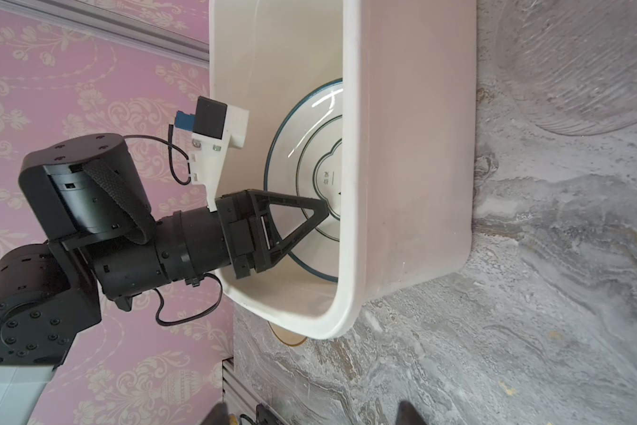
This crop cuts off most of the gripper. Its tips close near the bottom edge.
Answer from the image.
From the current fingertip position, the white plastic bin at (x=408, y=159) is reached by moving 2.8in to the right, 1.3in up and 6.2in forward.
